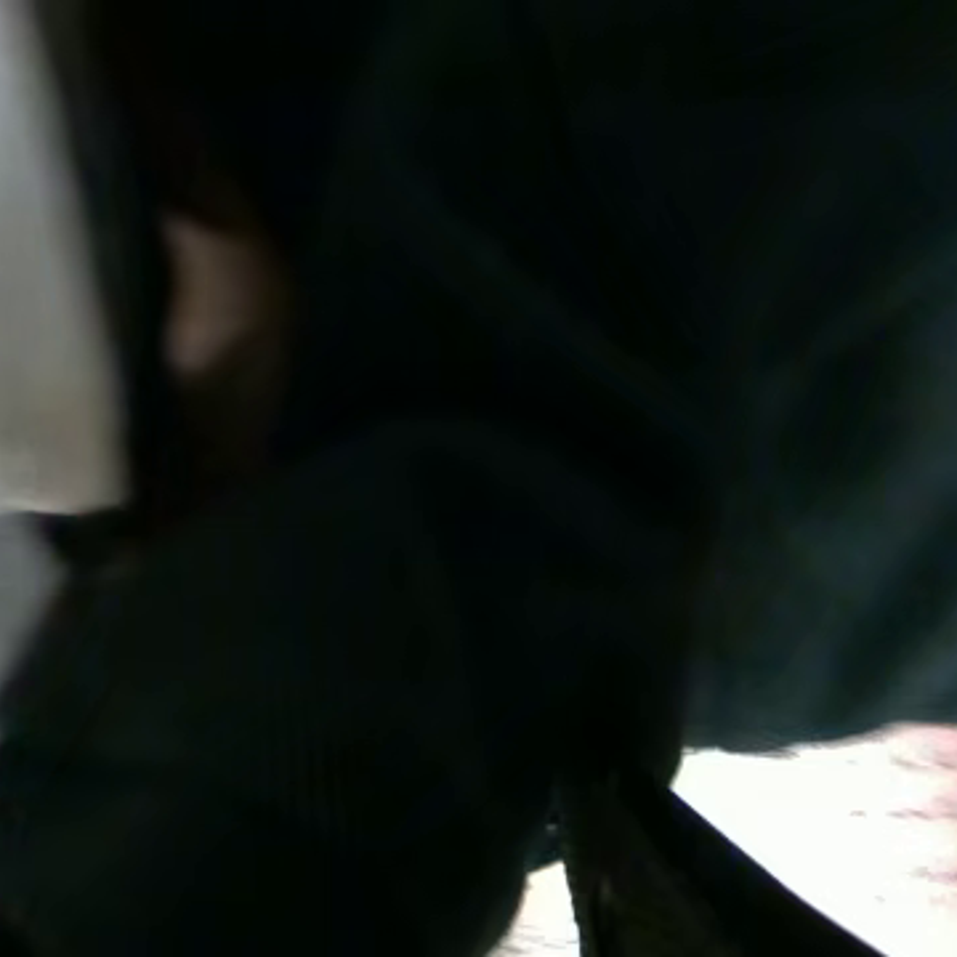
How far must I push the gripper forward so the fingertips line up with the black garment at x=750, y=439 in centimetres? 2.8 centimeters.
What lateral and vertical jog brings the TCP onto the line toward the black garment at x=750, y=439 in centimetres? Right by 4.7 centimeters / up by 2.9 centimeters.
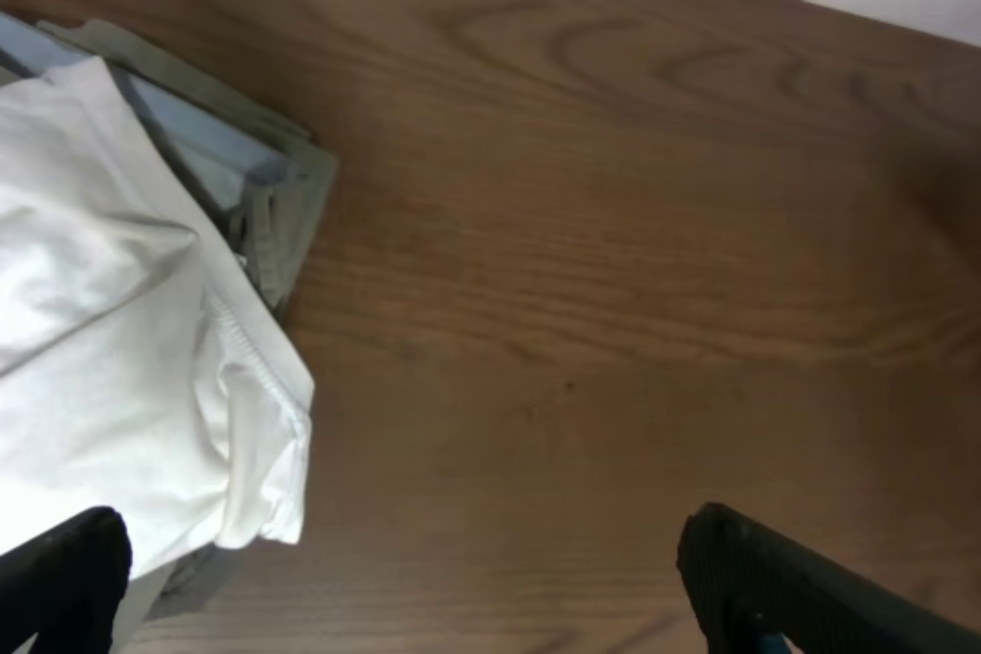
How far must I push the gripper forward so the fingertips line up with the grey garment at x=284, y=208 in centimetres? 20.4 centimeters.
What lateral and vertical jog brings the TCP onto the line toward the grey garment at x=284, y=208 in centimetres? Left by 5.8 centimeters / up by 0.0 centimeters.
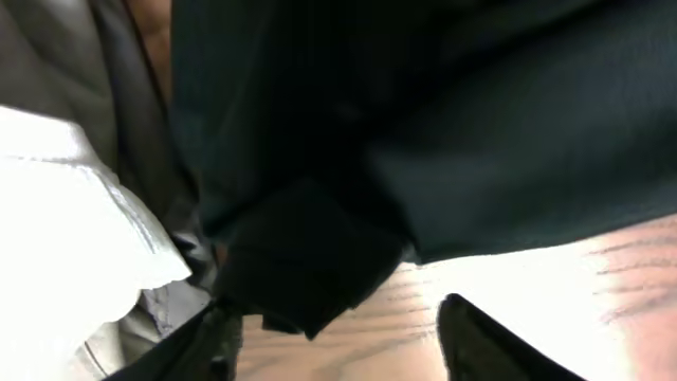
How far must I push the gripper forward so the fingertips line up with the white garment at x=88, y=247 in centimetres? 3.2 centimeters.
